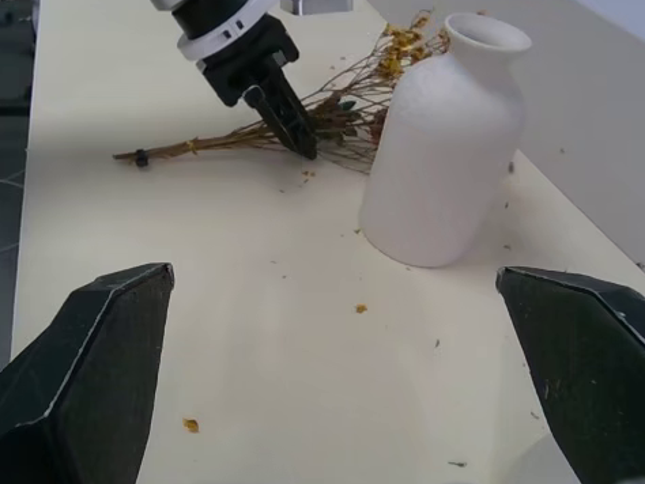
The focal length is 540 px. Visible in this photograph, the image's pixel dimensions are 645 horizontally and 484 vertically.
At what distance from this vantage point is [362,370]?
11.06 inches

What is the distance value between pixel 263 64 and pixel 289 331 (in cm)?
17.1

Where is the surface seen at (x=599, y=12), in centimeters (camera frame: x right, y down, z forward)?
(41.8, -34.7, 81.3)

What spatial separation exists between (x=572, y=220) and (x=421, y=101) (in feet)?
0.68

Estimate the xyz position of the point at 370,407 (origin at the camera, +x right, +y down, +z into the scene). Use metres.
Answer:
(0.023, 0.081, 0.265)

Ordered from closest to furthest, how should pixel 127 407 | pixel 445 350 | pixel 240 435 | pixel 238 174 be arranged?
pixel 127 407, pixel 240 435, pixel 445 350, pixel 238 174

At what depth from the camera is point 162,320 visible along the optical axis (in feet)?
0.31

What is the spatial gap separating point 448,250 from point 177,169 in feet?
0.62

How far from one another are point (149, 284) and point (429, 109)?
0.742ft

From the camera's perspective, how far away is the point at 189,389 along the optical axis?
250mm

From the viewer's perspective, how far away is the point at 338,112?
1.370 feet

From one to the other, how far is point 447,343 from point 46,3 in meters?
0.52

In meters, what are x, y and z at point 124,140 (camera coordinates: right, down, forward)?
(-0.144, -0.074, 0.381)

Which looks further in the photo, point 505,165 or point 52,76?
point 52,76

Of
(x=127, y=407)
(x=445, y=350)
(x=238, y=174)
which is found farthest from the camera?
(x=238, y=174)

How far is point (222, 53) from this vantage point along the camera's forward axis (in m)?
0.33

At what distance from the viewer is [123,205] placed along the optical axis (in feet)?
1.09

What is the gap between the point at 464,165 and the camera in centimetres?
29.0

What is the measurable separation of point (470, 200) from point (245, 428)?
0.570 ft

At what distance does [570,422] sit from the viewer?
8.4 cm

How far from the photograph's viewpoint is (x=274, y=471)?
232 millimetres

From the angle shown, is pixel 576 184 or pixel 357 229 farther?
pixel 576 184

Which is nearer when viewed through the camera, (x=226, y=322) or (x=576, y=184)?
(x=226, y=322)
